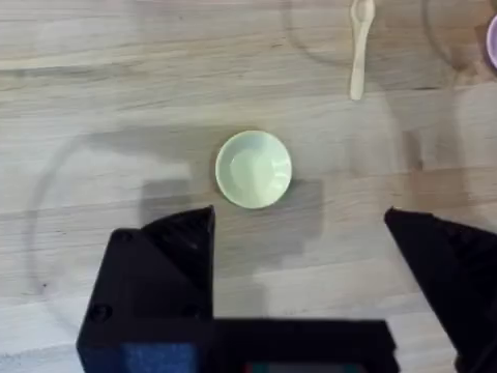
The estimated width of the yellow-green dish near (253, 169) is 81 mm.
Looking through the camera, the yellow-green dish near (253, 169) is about 393 mm away.
